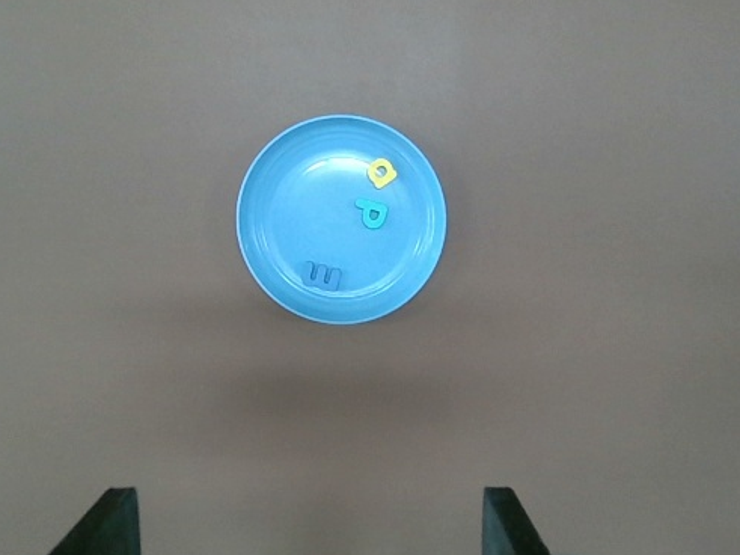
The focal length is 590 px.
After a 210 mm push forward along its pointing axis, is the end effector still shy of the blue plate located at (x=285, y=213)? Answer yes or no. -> Yes
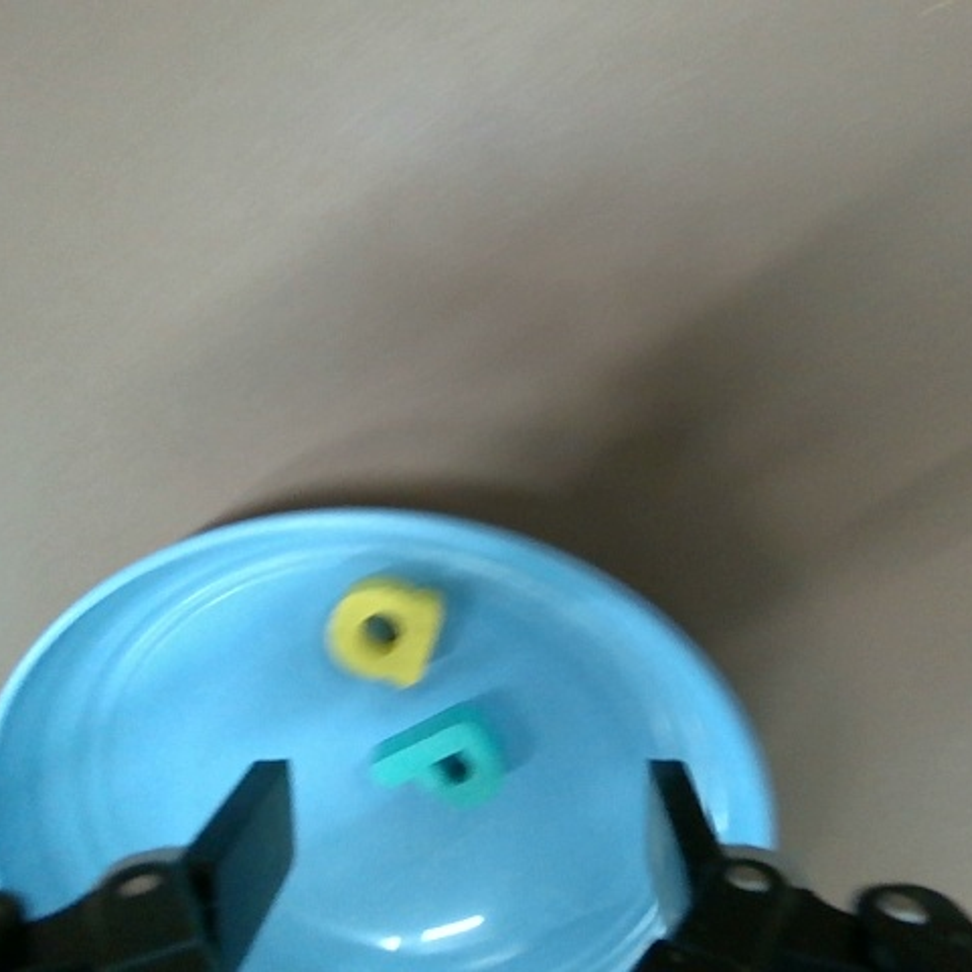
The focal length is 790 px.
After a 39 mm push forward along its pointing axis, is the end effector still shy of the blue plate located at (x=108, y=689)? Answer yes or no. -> No
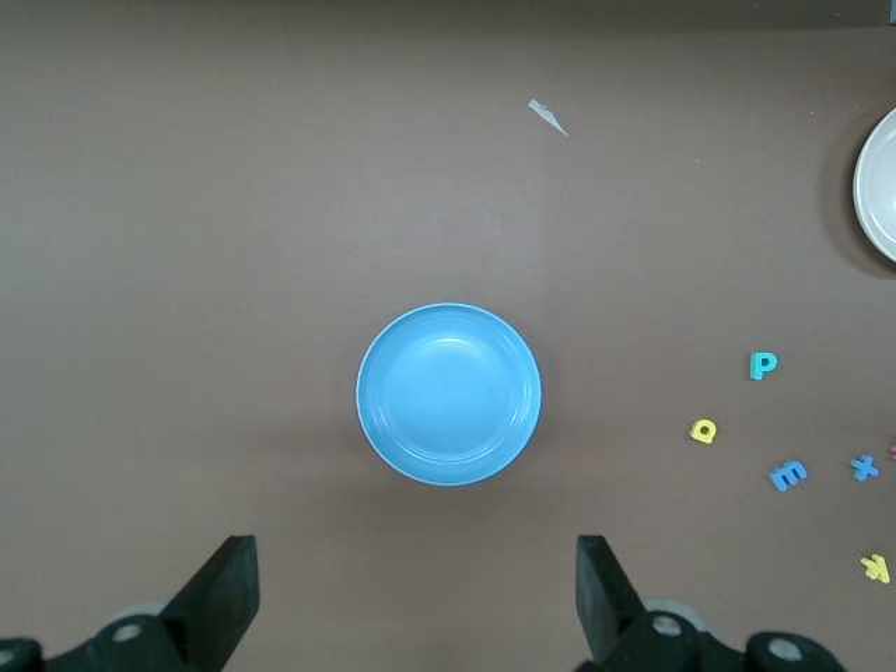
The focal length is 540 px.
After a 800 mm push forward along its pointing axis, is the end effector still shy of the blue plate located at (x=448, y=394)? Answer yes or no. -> No
